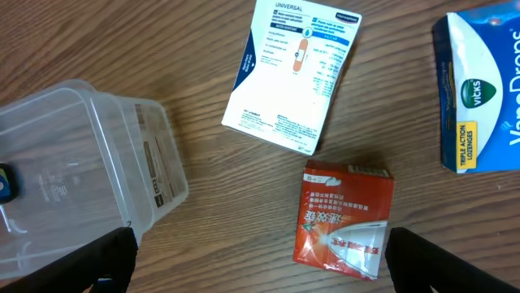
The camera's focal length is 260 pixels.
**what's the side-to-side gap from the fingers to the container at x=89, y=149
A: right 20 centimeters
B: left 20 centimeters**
B

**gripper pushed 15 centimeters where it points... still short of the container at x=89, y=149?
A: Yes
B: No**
A

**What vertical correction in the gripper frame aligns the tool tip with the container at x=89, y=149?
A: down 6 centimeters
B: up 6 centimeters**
A

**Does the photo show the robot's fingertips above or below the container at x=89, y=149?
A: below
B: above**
A

